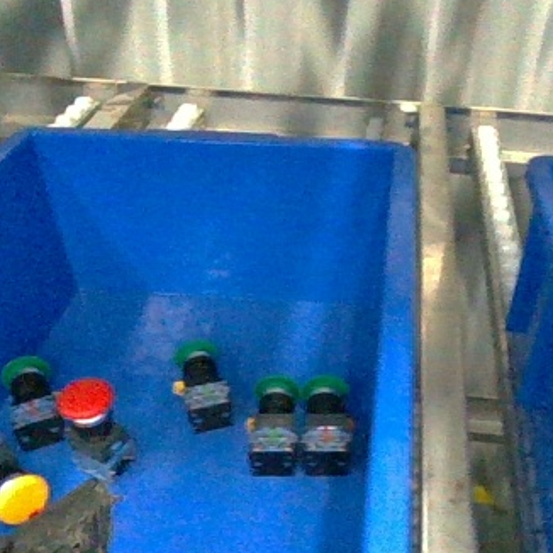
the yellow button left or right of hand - Left
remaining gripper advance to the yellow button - 28.4 centimeters
